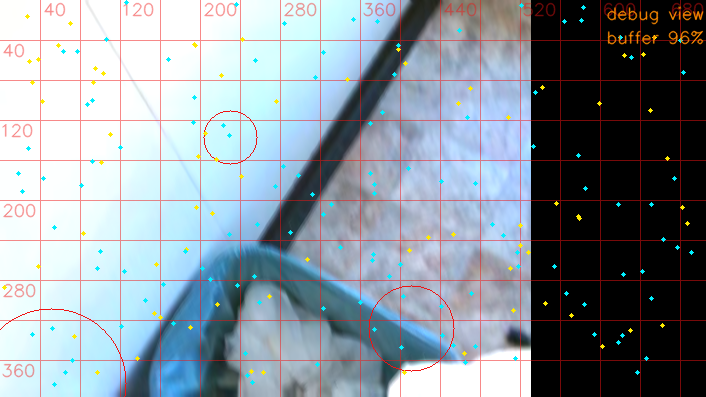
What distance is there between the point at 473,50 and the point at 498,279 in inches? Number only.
22.5
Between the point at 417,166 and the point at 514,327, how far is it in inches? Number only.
15.3
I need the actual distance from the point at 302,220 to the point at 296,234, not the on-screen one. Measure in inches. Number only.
1.3
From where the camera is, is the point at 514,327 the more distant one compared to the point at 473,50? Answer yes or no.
No.
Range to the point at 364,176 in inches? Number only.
44.4
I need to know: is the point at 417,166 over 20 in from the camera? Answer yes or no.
Yes.
